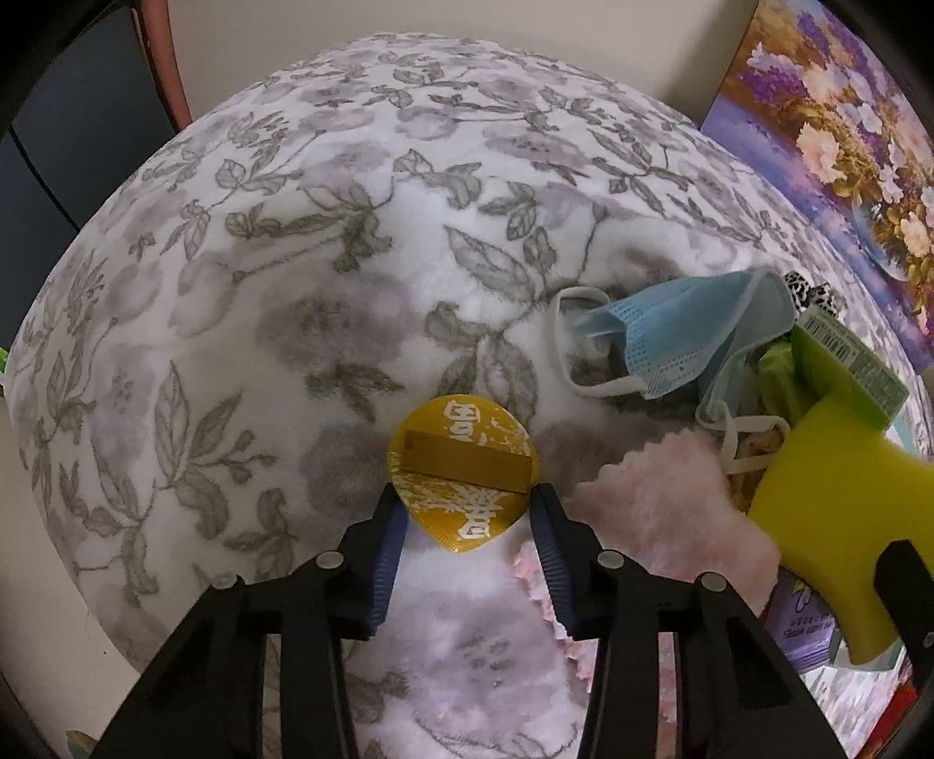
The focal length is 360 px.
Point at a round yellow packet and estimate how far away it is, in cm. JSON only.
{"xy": [460, 460], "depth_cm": 11.5}
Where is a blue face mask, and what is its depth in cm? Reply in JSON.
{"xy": [694, 338], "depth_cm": 12.6}
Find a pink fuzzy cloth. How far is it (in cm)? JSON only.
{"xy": [659, 514], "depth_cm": 9.6}
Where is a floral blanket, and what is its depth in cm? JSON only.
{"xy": [327, 246], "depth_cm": 16.0}
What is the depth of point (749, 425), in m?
0.11
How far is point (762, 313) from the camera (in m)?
0.11
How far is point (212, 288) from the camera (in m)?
0.15
